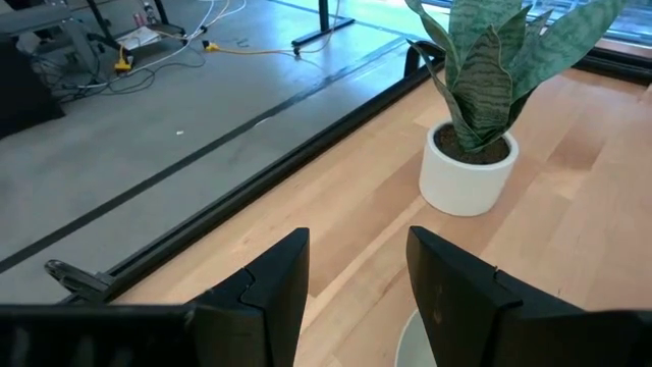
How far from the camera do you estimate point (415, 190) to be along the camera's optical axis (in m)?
0.407

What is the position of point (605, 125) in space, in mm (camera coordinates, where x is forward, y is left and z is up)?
(485, -411, 90)

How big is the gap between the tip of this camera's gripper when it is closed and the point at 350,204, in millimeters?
286

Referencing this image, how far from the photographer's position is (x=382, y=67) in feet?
8.593

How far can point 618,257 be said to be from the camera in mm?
328

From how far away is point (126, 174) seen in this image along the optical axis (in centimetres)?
187.2

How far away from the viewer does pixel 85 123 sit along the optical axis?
2276 millimetres

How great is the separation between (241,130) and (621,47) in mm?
1862

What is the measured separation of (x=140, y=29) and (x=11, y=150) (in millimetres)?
1563

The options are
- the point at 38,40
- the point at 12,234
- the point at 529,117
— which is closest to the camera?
the point at 529,117

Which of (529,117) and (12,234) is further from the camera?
(12,234)

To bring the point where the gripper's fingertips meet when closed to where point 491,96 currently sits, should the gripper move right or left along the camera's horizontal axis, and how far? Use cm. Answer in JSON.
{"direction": "right", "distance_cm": 12.2}

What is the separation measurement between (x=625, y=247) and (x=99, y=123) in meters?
2.753

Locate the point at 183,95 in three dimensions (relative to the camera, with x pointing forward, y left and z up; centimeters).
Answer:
(246.9, 109.2, 68.8)

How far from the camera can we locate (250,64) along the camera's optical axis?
2773 mm

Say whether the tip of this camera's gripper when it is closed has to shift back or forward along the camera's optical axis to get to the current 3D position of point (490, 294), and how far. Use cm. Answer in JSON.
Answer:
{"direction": "back", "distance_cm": 4.7}

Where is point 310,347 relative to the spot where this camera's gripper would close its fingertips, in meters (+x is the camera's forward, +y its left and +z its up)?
(0.171, 0.026, -0.118)

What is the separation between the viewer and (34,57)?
251.1 centimetres

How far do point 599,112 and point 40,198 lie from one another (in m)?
2.363

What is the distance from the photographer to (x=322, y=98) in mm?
2328

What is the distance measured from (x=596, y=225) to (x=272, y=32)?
3.399m

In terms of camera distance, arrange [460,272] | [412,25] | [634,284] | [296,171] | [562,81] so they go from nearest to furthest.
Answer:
[460,272]
[634,284]
[296,171]
[562,81]
[412,25]

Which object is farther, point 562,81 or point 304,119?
point 304,119

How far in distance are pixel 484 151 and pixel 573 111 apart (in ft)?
0.953

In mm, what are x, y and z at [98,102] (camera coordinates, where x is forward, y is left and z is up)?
(2470, 1746, 638)

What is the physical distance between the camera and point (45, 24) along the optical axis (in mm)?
2333

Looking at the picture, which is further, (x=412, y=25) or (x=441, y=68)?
(x=412, y=25)
